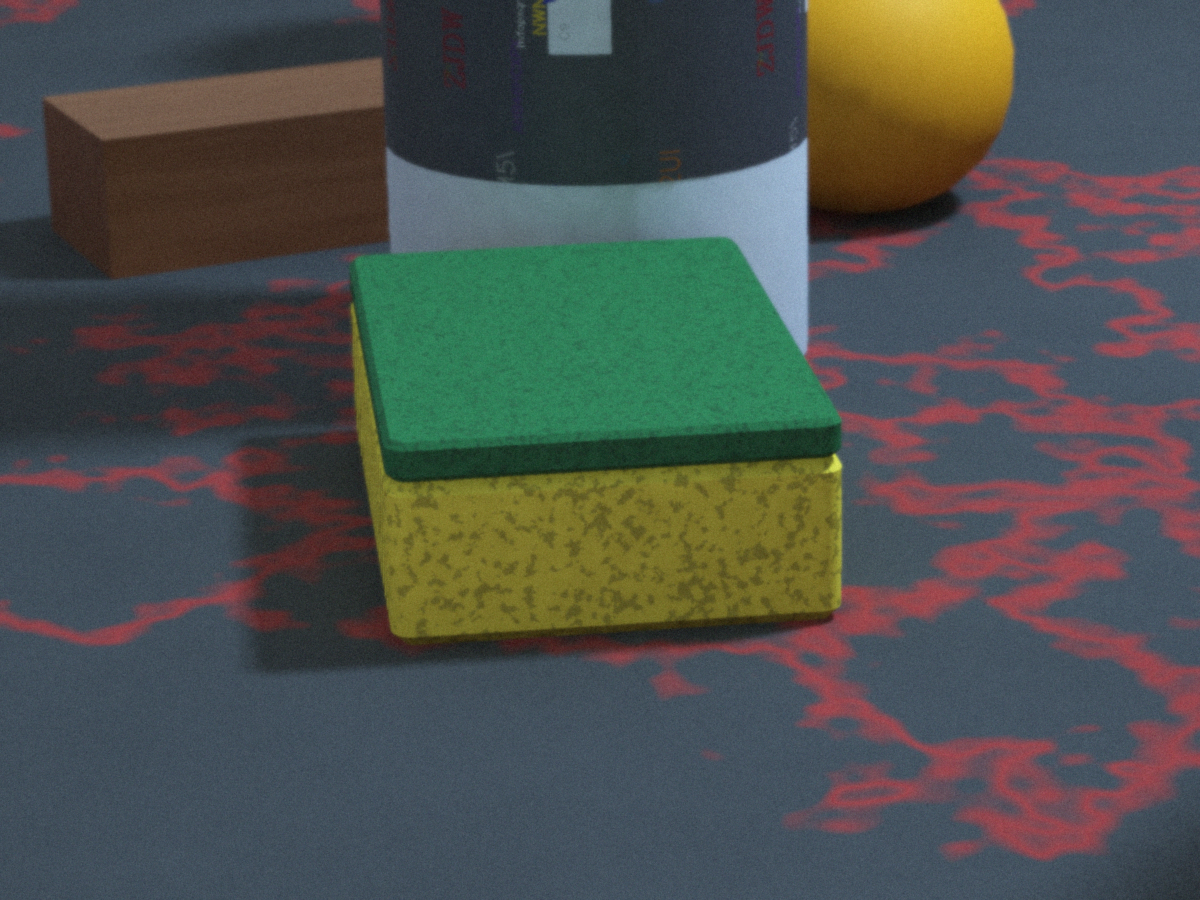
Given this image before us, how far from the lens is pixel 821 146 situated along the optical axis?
691 mm

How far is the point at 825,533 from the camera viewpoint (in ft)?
1.626

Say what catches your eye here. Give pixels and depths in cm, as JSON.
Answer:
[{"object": "block", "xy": [220, 168], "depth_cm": 68.4}]

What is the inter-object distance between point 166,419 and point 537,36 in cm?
9.3

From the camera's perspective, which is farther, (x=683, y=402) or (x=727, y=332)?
(x=727, y=332)

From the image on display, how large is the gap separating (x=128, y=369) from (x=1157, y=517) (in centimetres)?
19.4

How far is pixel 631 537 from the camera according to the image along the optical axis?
19.38 inches

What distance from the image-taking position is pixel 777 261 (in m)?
0.606

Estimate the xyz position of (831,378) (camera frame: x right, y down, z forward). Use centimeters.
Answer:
(4.1, -1.3, 61.1)

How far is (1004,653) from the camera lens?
488 millimetres

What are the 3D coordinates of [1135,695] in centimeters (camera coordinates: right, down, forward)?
(7.4, 3.4, 47.3)

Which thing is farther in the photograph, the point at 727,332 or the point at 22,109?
the point at 22,109

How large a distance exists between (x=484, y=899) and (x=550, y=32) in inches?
7.93

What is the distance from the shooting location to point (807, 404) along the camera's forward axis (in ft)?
1.631

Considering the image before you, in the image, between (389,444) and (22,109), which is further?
(22,109)

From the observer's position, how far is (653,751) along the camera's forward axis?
45.8cm

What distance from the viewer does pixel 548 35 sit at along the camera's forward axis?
576mm
